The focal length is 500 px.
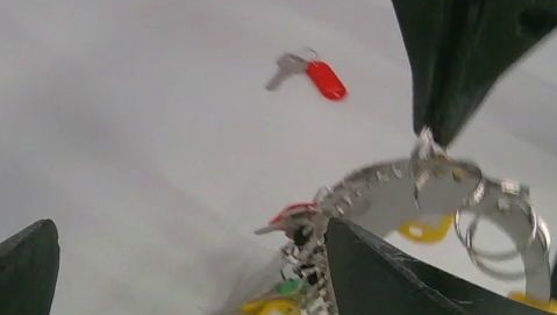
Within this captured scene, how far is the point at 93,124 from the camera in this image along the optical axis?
1.182ft

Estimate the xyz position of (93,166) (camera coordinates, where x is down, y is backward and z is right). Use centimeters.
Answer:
(0.6, -33.5, -12.9)

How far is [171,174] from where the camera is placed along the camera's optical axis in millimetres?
345

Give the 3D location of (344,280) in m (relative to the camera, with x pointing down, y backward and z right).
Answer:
(0.033, -0.137, 0.017)

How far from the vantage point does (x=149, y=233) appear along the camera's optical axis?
31.1cm

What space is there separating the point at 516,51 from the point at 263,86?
0.303m

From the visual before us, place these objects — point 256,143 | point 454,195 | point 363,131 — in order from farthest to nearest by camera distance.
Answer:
point 363,131 > point 256,143 > point 454,195

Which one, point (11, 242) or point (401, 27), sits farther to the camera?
point (401, 27)

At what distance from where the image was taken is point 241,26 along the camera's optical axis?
18.63 inches

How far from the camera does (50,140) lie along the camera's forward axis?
34.3 centimetres

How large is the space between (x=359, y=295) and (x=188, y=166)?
243 millimetres

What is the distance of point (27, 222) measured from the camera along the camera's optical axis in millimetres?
297

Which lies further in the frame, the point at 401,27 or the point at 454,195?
the point at 454,195

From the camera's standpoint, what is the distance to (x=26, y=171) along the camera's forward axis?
12.65 inches

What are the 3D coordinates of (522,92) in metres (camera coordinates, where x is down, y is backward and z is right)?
(-0.057, -0.483, 0.213)

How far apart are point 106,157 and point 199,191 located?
0.072 metres

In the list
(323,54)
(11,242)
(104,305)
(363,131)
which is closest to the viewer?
(11,242)

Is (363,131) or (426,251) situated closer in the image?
(426,251)

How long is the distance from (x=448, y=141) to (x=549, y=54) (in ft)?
1.366

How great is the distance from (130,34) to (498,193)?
351 mm

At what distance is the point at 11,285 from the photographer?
0.335ft

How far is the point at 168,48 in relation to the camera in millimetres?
434

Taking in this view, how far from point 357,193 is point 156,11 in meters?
0.335
